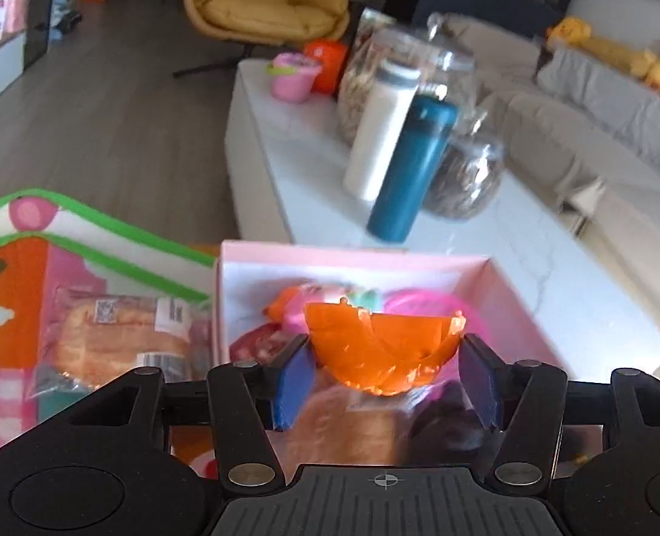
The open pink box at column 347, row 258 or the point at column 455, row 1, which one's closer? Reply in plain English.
Between the open pink box at column 347, row 258 and the point at column 455, row 1, the nearer to the camera turns out to be the open pink box at column 347, row 258.
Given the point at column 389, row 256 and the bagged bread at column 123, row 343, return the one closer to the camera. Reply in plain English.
For the point at column 389, row 256 versus the bagged bread at column 123, row 343, closer to the camera is the bagged bread at column 123, row 343.
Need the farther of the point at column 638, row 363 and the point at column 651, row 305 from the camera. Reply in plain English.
Of the point at column 638, row 363 and the point at column 651, row 305, the one farther from the camera is the point at column 651, row 305.
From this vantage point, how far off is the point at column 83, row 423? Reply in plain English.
In camera coordinates, the point at column 83, row 423 has a depth of 7.5 cm.
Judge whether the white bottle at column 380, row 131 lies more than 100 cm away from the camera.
no
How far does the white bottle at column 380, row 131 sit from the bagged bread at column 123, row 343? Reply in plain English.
A straight line from the bagged bread at column 123, row 343 to the white bottle at column 380, row 131 would be 52.1 cm long.
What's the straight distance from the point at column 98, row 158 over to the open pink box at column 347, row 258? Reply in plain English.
The direct distance between the point at column 98, row 158 and the open pink box at column 347, row 258 works out to 137.6 cm.
